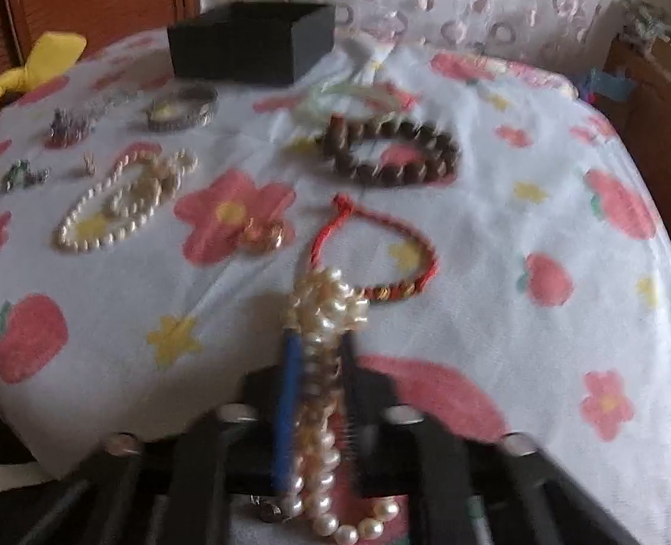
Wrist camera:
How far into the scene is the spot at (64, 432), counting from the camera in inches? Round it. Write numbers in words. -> four inches
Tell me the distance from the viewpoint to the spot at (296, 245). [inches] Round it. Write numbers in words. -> seven inches
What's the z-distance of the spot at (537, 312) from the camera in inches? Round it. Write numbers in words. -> six inches
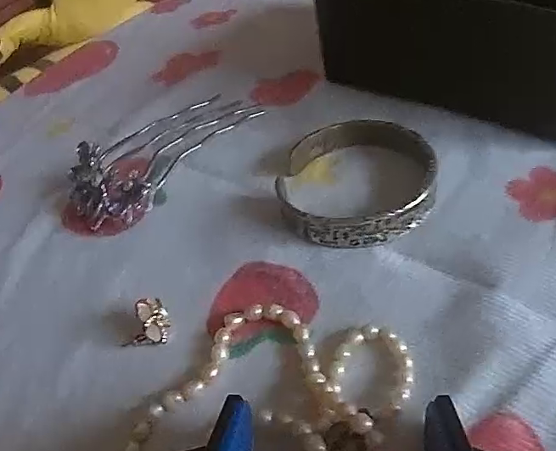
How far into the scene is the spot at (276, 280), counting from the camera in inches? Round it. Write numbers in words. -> seven inches
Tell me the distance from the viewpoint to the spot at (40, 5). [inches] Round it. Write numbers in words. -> thirty-one inches
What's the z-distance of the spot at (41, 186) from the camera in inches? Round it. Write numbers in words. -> ten inches
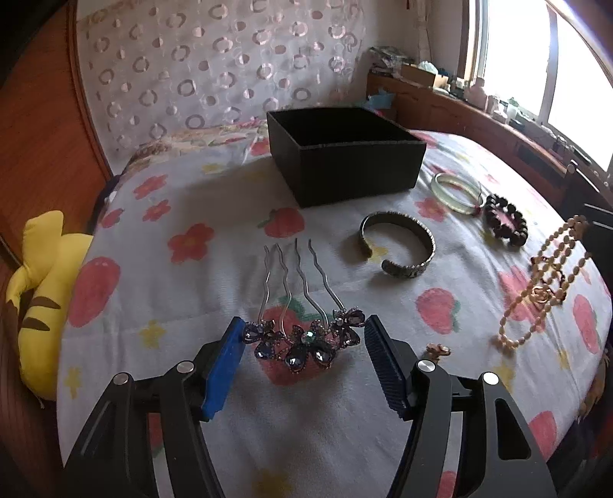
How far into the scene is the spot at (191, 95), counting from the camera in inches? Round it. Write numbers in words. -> fifty-three inches
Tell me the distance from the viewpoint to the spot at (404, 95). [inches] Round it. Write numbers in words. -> fifty-five inches
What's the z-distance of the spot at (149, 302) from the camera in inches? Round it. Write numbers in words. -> six inches
